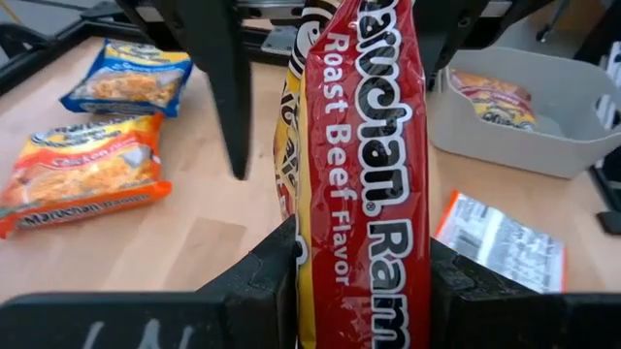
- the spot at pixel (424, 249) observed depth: 7cm
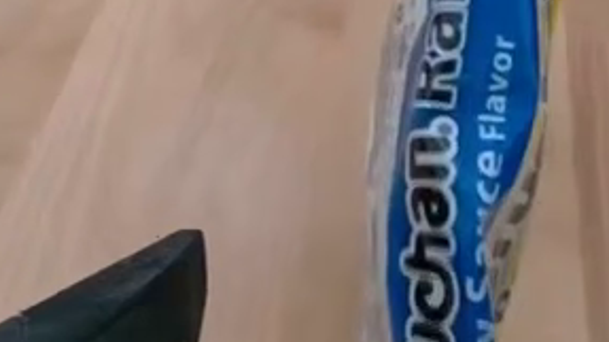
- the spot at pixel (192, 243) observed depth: 10cm
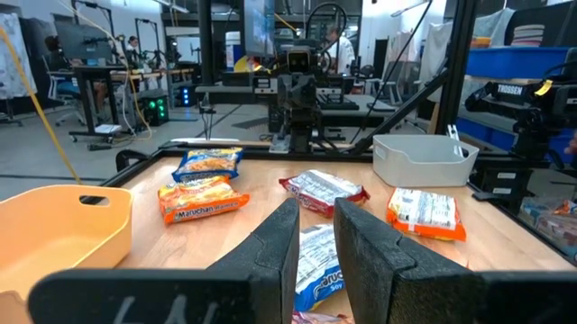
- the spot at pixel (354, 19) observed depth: 466cm
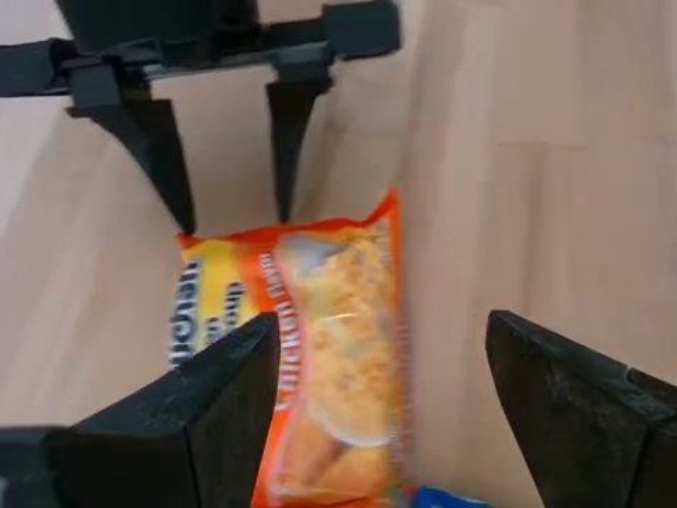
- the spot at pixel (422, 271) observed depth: 23cm
